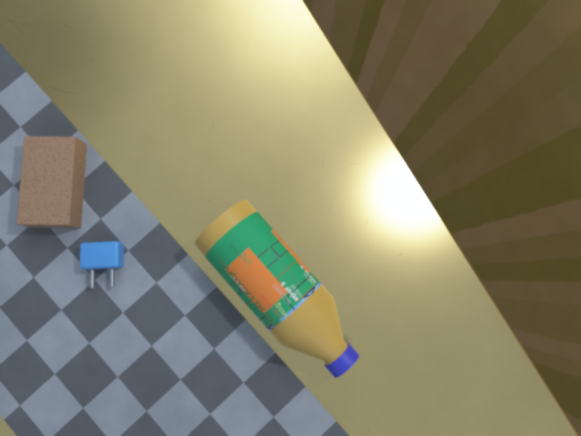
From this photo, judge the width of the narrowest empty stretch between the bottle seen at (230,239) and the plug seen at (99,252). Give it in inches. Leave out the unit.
3.0
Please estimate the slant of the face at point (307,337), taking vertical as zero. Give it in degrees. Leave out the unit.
57
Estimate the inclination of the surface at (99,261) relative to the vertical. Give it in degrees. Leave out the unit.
90
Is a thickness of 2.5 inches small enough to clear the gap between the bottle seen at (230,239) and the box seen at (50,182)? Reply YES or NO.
YES.
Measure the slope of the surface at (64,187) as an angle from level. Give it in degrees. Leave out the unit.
0
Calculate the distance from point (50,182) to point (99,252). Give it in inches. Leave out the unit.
3.2
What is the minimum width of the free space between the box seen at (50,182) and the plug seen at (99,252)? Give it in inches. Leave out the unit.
0.7
